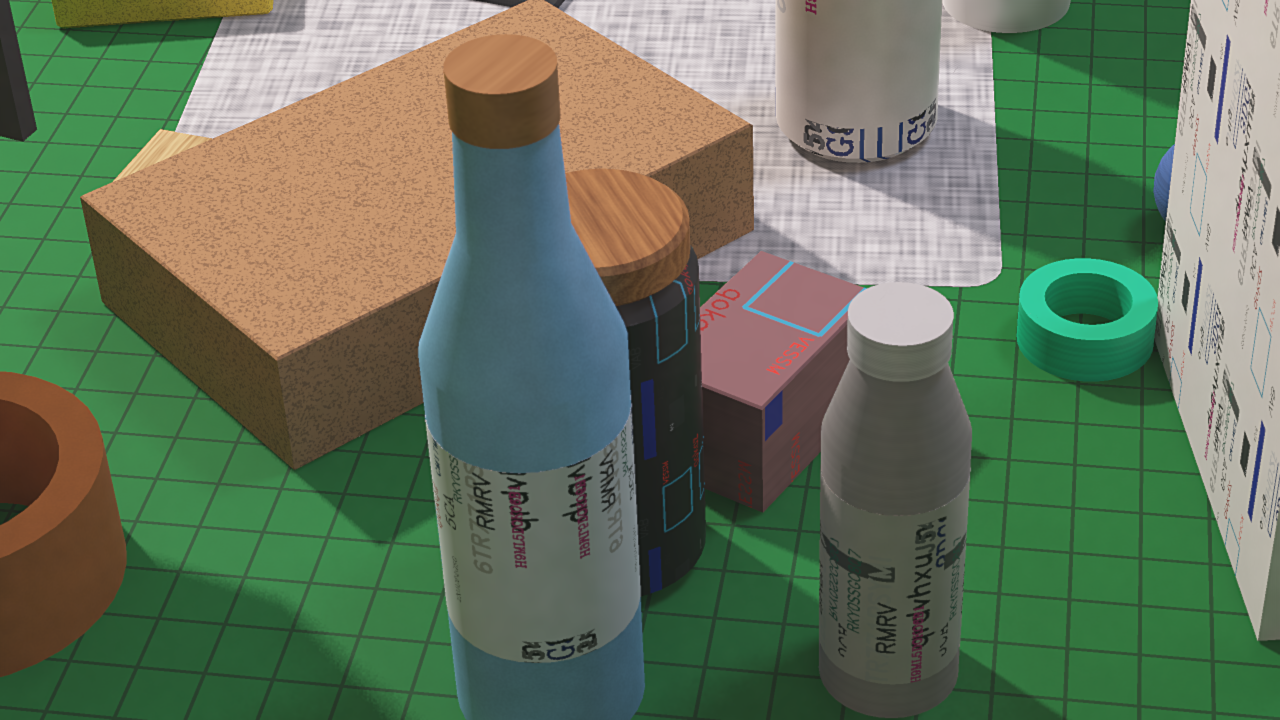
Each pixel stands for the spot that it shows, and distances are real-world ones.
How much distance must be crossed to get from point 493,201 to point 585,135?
296 mm

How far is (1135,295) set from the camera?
3.032 feet

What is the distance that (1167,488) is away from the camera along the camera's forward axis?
0.87m

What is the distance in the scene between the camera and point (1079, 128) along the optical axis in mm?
1048

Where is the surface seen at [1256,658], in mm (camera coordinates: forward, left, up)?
(802, -196, -95)

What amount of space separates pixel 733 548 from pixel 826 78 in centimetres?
23.7

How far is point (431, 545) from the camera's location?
85.9 centimetres

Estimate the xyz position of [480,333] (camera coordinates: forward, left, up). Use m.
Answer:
(0.691, 0.044, 0.007)

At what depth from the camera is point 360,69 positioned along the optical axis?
43.52 inches

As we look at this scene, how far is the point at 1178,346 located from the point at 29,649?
409 mm

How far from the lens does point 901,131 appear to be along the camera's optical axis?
102.1 centimetres

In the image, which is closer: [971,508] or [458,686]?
[458,686]

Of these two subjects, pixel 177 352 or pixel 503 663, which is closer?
pixel 503 663

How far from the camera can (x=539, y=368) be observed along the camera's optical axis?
69.3 cm

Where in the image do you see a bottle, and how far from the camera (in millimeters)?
(529, 415), 697 millimeters

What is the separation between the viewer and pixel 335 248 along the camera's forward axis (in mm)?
911

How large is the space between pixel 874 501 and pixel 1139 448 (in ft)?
0.61
